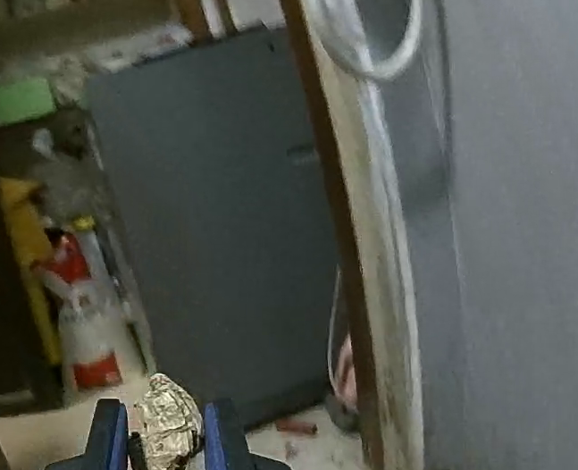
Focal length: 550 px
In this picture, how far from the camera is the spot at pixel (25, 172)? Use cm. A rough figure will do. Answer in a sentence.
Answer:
It's about 155 centimeters away.
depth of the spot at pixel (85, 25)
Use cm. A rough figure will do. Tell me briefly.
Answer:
Close to 179 centimeters.
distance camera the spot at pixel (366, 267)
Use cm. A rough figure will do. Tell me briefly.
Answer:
Close to 85 centimeters.
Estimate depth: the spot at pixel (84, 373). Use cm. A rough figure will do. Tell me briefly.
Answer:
Roughly 155 centimeters from the viewpoint.
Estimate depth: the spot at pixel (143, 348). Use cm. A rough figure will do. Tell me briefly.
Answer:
153 centimeters.
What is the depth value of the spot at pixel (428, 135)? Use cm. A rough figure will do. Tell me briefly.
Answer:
About 80 centimeters from the camera.
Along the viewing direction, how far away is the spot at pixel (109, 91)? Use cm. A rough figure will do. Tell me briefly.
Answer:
99 centimeters, roughly.
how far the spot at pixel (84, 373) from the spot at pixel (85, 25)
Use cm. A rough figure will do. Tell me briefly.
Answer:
roughly 122 centimeters
